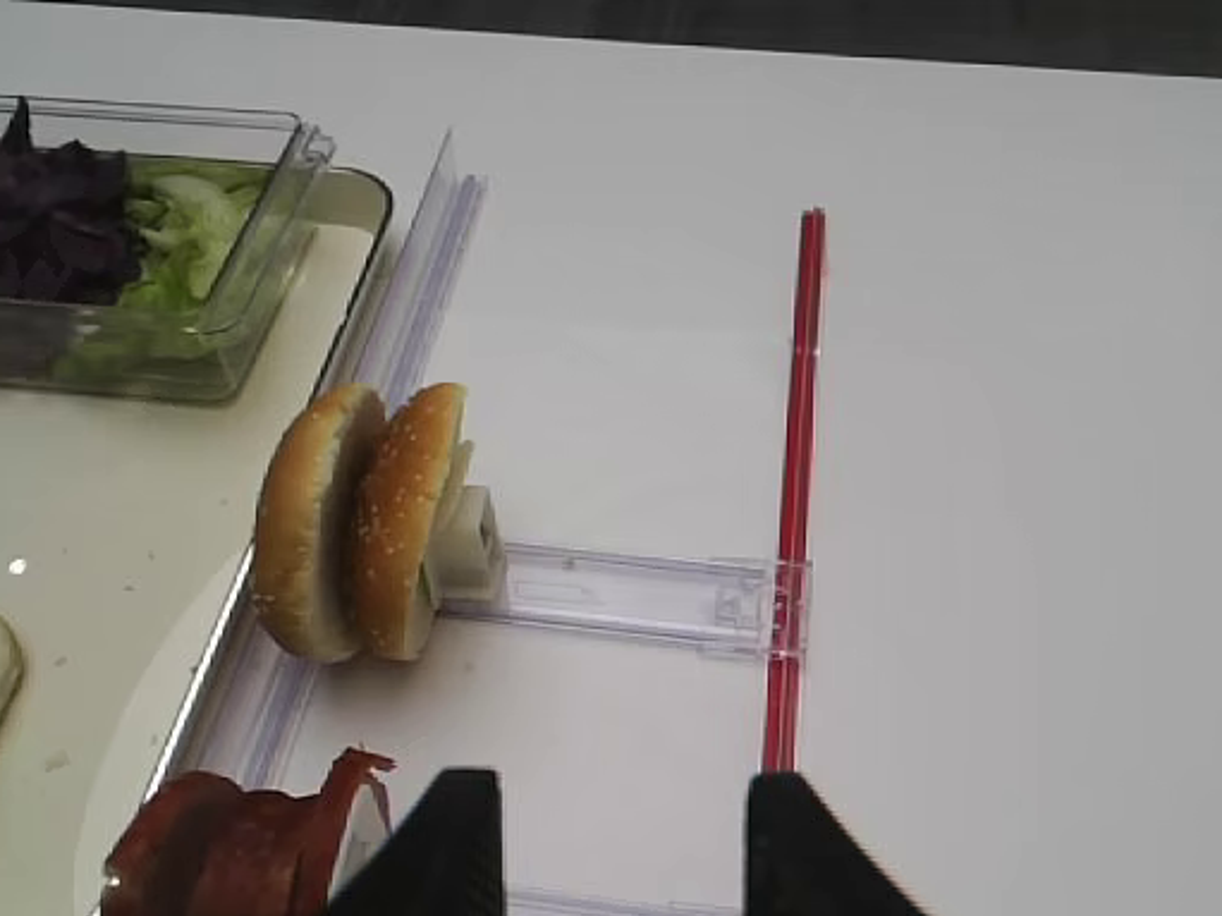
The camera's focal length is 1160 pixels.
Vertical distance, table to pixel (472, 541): 3.6 cm
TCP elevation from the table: 22.5 cm
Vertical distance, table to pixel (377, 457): 6.7 cm
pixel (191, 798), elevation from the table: 5.3 cm
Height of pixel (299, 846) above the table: 5.8 cm
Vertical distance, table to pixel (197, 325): 4.5 cm
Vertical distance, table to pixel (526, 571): 0.0 cm
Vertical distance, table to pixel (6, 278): 1.9 cm
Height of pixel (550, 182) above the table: 0.0 cm
